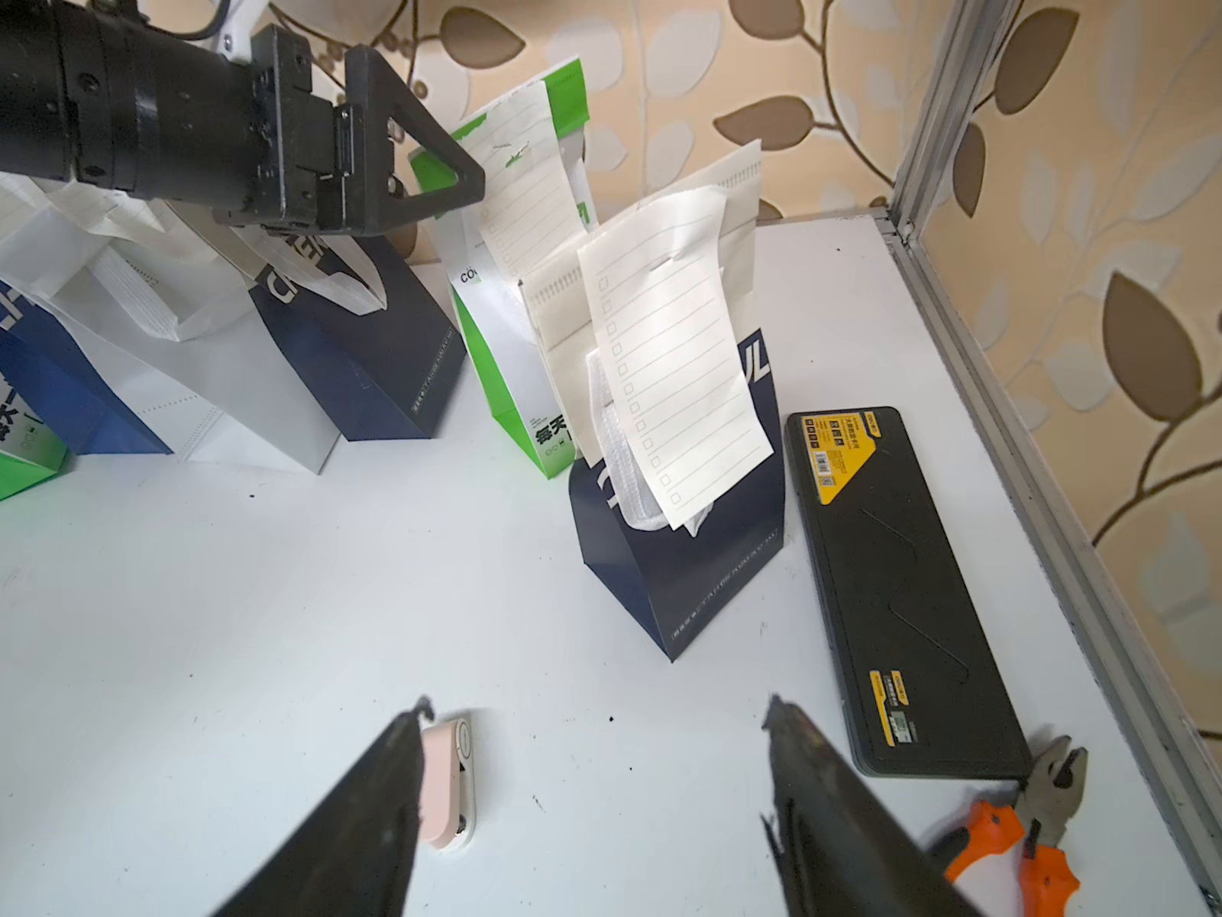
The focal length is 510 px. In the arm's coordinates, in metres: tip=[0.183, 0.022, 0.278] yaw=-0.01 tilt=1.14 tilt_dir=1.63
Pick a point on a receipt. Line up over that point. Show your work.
Receipt: pixel (676, 357)
Going straight down, the gripper lands at: (660, 840)
Error right in the image: about 0.031 m
Error up in the image: about 0.161 m
Image right, in the arm's axes = (cos(yaw), sin(yaw)) = (cos(-0.01), sin(-0.01)) = (1.000, -0.010)
Image up, in the arm's axes = (-sin(yaw), cos(yaw)) = (0.010, 1.000)
Move = error right * image right + error up * image up = 0.031 * (1.000, -0.010) + 0.161 * (0.010, 1.000) = (0.033, 0.161) m
New position = tip + move = (0.183, 0.022) + (0.033, 0.161) = (0.216, 0.183) m
Distance to move = sqrt(0.033^2 + 0.161^2) = 0.164 m
Lined up before moving (within 0.02 m)? 0.164 >= 0.02, so no
